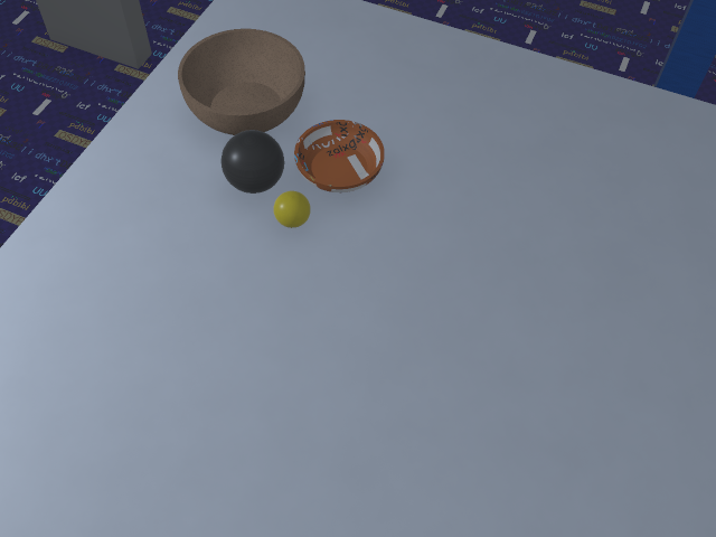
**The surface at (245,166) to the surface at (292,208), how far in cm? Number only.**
7.3

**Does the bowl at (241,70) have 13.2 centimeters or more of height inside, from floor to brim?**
no

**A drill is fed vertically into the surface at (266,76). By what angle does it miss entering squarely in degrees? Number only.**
46

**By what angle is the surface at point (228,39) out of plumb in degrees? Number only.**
4

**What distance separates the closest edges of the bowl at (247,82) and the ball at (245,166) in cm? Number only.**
1.4

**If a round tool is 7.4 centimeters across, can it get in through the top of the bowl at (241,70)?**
yes

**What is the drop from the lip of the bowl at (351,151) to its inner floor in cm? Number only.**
2.6

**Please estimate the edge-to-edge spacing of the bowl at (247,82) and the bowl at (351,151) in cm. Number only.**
3.1

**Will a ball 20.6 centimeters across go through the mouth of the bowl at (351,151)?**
no

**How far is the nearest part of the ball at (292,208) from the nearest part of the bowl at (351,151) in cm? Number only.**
2.2

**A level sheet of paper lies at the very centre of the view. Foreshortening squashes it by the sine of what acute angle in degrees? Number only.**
56

